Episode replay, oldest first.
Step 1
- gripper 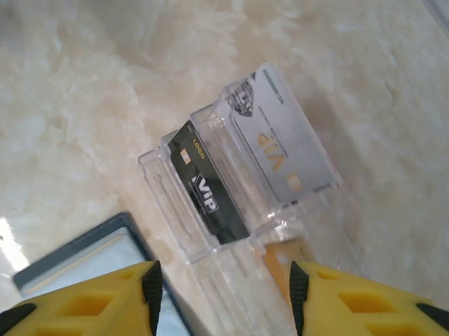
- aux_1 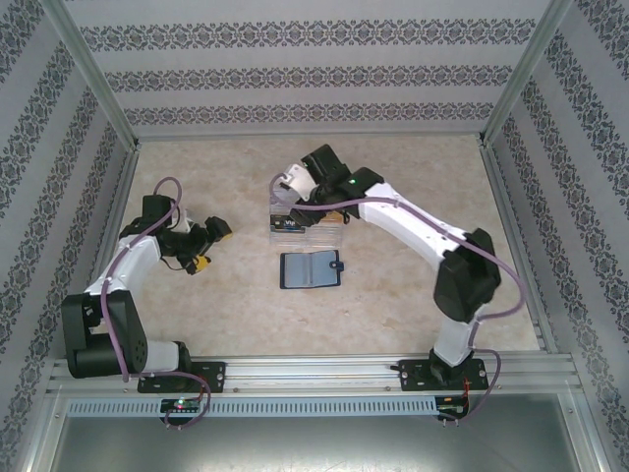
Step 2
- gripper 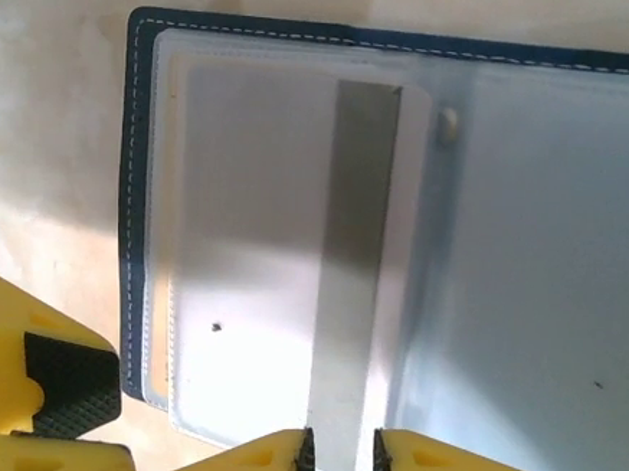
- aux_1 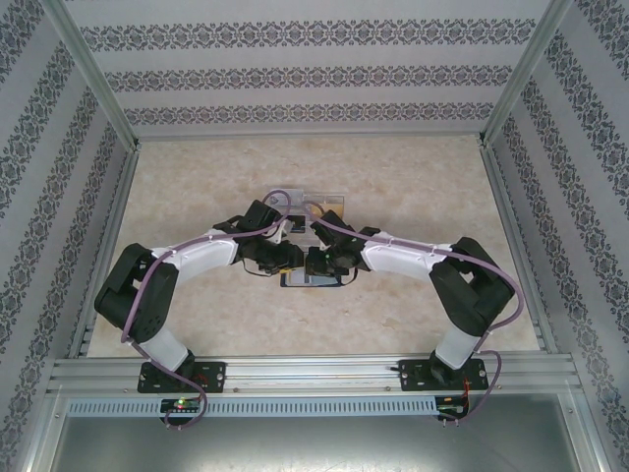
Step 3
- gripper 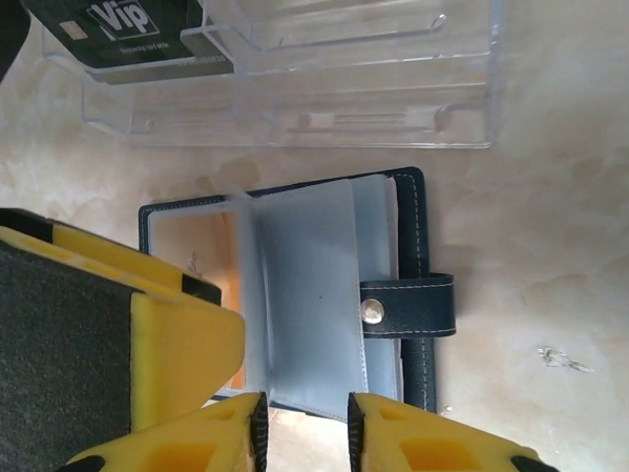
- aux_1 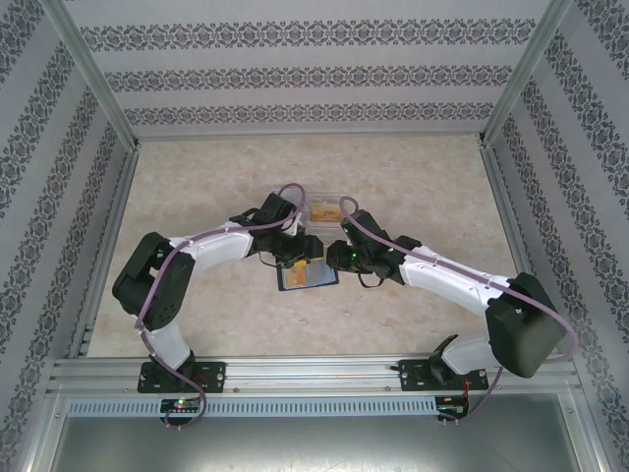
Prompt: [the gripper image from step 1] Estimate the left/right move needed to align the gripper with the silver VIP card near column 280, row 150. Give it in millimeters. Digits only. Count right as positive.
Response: 37

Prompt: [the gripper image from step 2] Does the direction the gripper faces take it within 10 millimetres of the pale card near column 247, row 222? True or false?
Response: False.

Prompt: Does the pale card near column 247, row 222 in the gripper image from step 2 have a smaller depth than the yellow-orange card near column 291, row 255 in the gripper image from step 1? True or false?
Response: True.

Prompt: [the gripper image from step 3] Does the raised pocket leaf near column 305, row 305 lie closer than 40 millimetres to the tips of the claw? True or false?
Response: False.

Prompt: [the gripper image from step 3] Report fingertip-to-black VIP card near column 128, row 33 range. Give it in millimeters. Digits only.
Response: 172

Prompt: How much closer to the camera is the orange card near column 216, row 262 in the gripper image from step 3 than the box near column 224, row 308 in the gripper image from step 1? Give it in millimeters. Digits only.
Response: 49

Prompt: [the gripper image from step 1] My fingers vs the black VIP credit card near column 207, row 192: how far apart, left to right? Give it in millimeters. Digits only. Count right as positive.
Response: -13

